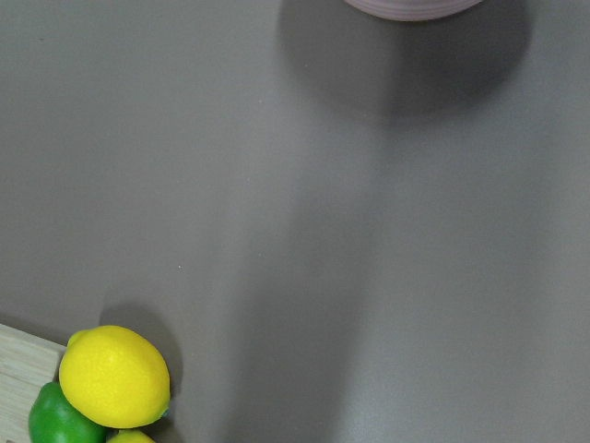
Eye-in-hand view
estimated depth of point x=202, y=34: 38.3 cm
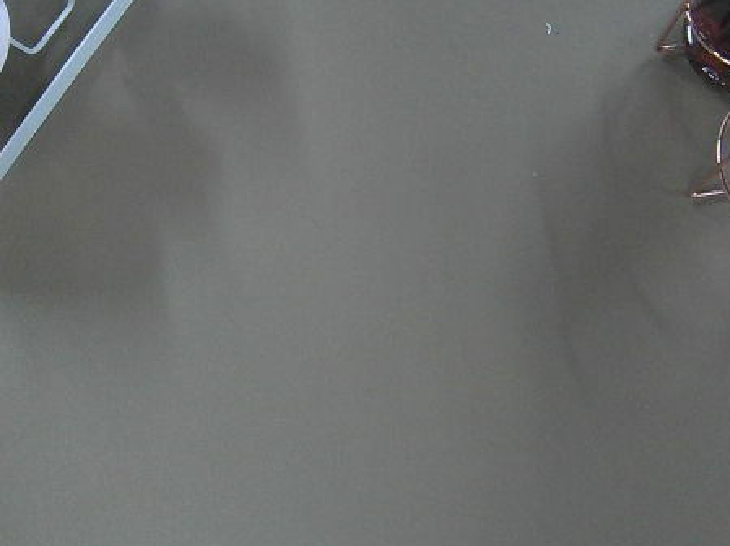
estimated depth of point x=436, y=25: 45.5 cm
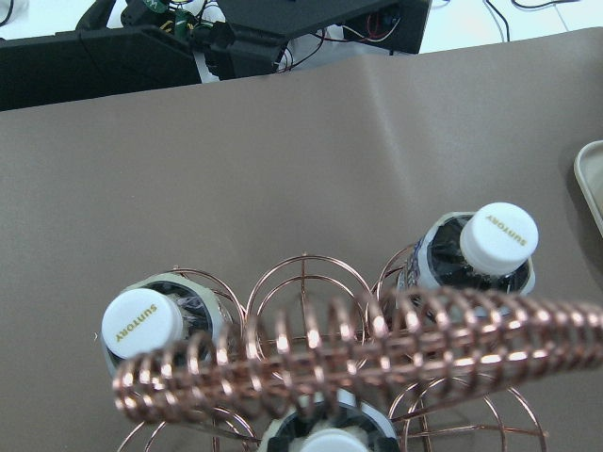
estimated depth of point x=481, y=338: 13.8 cm
